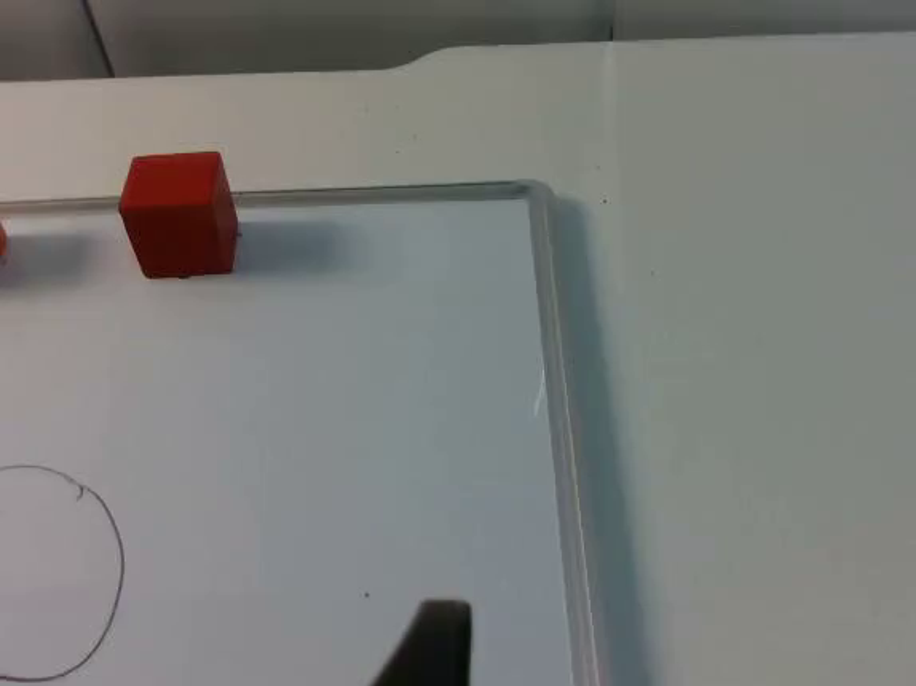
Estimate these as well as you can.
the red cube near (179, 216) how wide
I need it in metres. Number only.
0.060

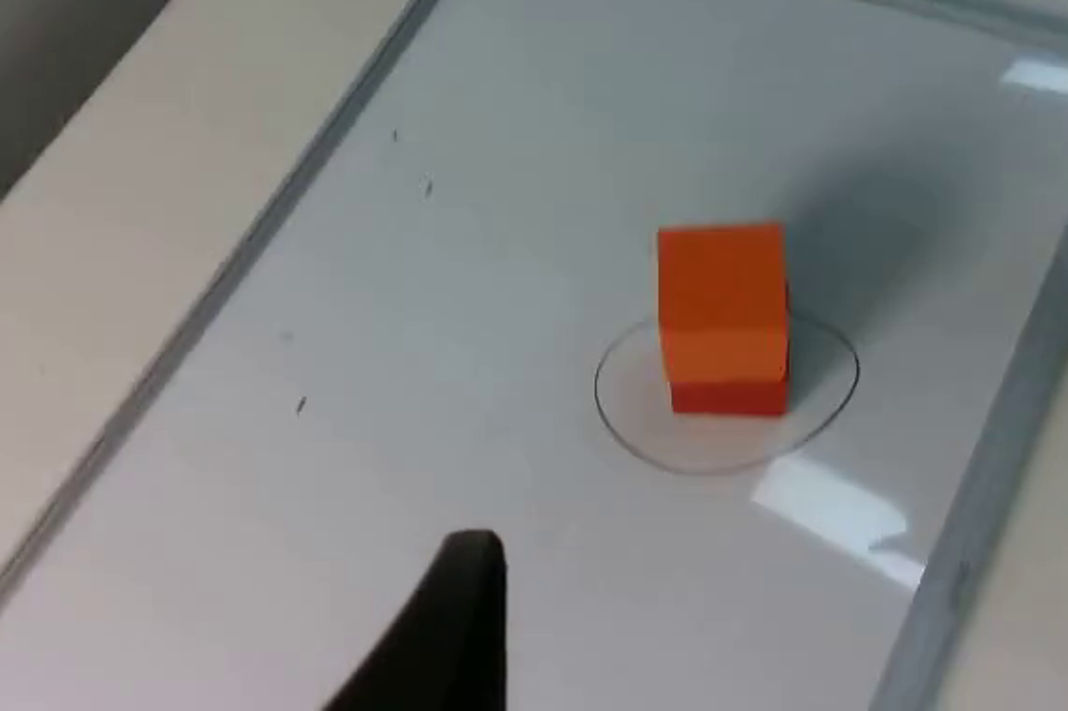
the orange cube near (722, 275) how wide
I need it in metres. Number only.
0.049

